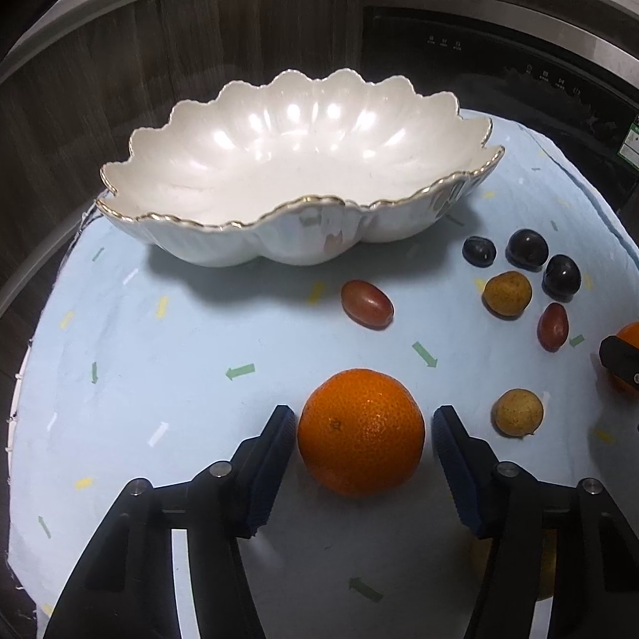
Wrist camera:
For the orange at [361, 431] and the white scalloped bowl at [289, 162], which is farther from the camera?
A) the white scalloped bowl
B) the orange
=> A)
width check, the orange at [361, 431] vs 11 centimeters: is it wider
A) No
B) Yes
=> A)
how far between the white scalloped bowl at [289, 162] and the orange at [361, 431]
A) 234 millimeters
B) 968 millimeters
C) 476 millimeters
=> A)
